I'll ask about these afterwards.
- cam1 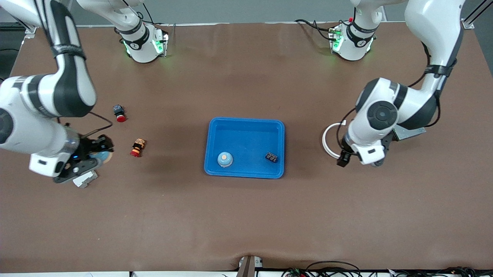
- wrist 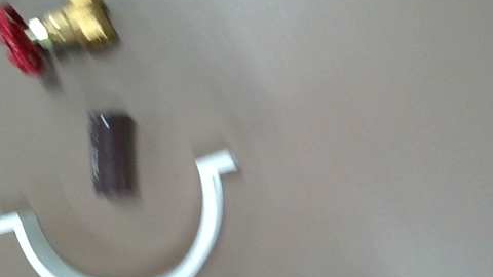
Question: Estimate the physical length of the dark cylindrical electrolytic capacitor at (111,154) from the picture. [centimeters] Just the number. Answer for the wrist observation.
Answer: 6.4

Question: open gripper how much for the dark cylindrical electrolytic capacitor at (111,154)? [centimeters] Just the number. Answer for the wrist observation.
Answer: 3.4

